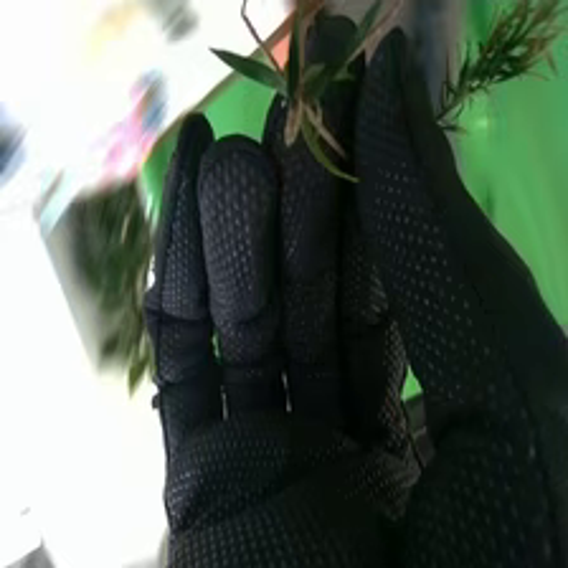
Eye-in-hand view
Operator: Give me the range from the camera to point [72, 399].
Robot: Approx. 3.04m
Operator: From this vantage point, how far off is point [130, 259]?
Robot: Approx. 2.89m
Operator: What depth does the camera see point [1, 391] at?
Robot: Approx. 2.98m
